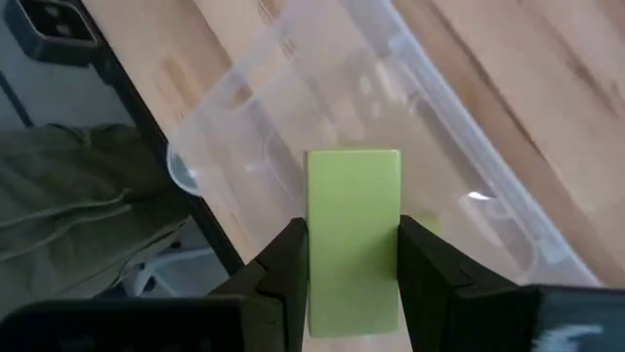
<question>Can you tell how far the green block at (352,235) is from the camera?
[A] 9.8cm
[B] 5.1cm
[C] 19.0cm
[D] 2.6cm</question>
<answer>A</answer>
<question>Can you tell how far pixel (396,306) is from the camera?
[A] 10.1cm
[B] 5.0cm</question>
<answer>A</answer>
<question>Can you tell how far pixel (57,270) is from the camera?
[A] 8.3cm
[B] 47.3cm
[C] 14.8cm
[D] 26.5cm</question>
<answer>B</answer>
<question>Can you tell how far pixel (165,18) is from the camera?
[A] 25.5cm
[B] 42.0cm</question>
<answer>A</answer>
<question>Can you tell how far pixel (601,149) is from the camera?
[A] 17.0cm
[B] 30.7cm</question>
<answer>A</answer>
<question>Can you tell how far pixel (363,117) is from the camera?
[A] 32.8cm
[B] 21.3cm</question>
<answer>B</answer>
